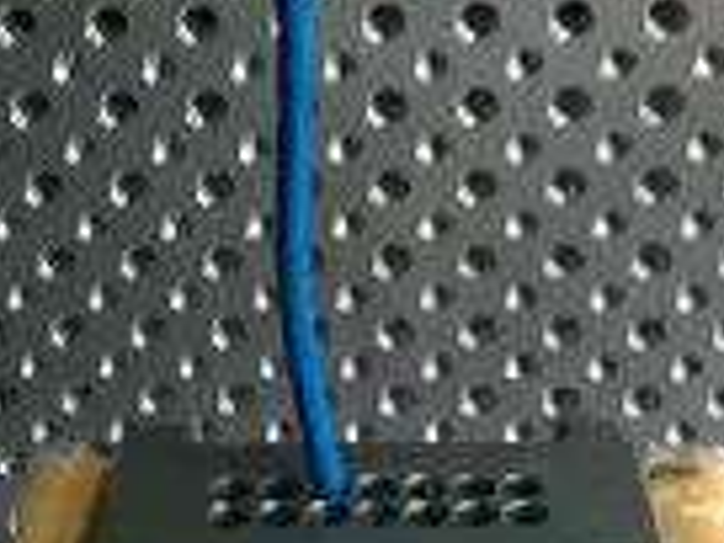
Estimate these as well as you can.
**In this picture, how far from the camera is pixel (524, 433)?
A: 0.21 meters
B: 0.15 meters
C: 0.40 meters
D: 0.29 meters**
C: 0.40 meters

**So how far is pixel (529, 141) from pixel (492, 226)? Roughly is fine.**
0.02 meters.

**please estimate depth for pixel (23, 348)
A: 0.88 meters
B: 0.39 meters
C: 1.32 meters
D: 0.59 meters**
B: 0.39 meters

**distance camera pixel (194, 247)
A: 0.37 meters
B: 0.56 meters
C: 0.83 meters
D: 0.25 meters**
A: 0.37 meters

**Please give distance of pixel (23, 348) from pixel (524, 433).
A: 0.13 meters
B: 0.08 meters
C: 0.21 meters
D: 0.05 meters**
A: 0.13 meters

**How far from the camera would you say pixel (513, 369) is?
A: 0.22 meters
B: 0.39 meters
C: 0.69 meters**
B: 0.39 meters

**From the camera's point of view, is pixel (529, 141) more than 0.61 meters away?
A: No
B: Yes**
A: No

